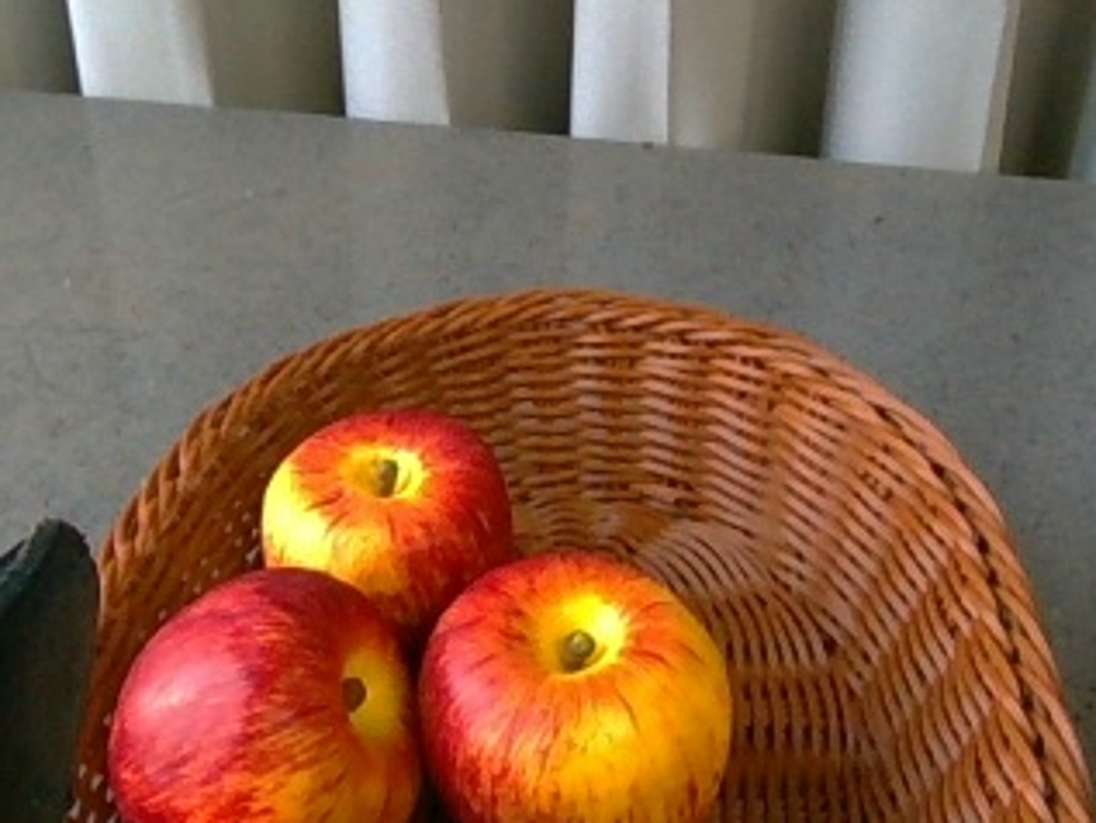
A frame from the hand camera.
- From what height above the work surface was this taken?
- 319 millimeters
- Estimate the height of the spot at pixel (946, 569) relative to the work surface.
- 66 millimeters
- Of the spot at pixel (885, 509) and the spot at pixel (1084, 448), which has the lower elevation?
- The spot at pixel (1084, 448)
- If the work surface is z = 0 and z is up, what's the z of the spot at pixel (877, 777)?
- 24 millimeters
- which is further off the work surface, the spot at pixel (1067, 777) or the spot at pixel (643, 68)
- The spot at pixel (1067, 777)
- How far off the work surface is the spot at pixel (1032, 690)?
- 75 millimeters
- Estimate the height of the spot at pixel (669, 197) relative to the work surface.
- 0 millimeters
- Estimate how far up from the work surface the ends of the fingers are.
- 247 millimeters
